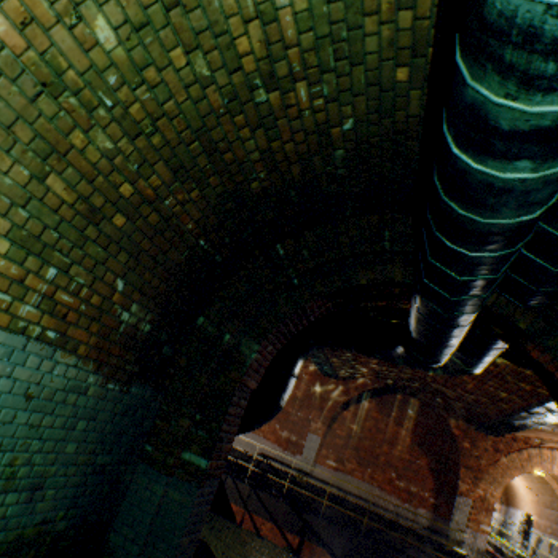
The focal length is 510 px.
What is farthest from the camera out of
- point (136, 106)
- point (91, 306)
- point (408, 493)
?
point (408, 493)

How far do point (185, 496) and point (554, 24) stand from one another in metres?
4.82

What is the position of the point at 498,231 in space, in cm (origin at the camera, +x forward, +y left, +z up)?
(307, -120, 28)

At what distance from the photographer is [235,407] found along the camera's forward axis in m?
5.49

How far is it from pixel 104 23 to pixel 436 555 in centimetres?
1880

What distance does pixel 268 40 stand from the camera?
2967mm

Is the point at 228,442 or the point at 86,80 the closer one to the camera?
the point at 86,80

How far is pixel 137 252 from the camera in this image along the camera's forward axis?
3.85 meters

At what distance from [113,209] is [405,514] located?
58.5 ft

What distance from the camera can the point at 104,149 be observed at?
9.65 ft

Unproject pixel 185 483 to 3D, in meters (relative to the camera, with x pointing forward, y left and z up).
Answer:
(5.10, 0.95, -2.01)

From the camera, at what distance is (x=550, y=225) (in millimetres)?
3645

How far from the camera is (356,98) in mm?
3634

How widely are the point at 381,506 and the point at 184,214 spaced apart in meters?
17.1

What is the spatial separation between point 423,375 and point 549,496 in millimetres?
15500

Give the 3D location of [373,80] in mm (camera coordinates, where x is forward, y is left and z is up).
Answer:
(3470, -613, 1338)

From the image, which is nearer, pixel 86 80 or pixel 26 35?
pixel 26 35

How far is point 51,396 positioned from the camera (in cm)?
352

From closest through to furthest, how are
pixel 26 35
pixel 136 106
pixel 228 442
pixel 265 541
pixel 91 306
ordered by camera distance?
pixel 26 35
pixel 136 106
pixel 91 306
pixel 228 442
pixel 265 541

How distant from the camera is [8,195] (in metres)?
2.54

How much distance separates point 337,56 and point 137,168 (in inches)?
57.7

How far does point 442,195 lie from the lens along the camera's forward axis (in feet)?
9.94

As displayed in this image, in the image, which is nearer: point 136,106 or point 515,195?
point 515,195
